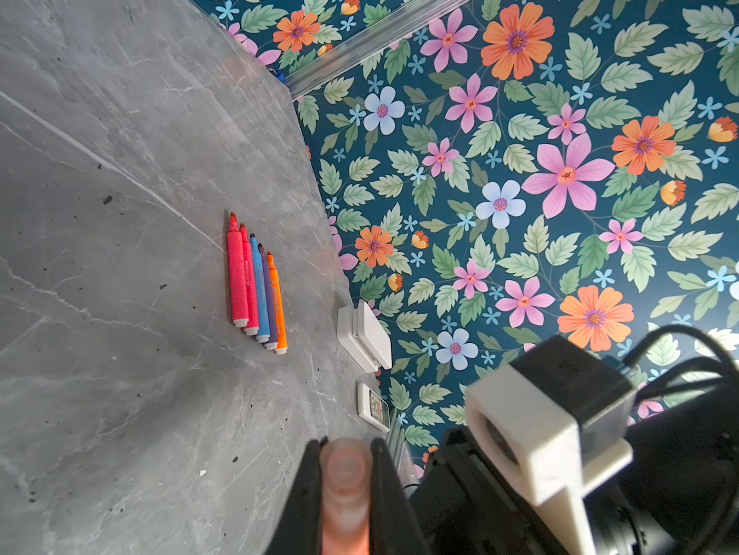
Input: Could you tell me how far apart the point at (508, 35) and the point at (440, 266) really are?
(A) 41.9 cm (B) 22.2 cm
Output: A
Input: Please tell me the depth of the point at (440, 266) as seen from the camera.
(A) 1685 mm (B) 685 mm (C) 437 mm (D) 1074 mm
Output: B
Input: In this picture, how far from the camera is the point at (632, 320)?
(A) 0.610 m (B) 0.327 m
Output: A
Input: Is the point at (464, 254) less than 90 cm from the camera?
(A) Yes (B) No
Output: A
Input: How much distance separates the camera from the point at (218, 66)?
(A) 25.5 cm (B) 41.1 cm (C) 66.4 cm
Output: B
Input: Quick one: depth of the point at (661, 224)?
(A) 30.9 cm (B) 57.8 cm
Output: B
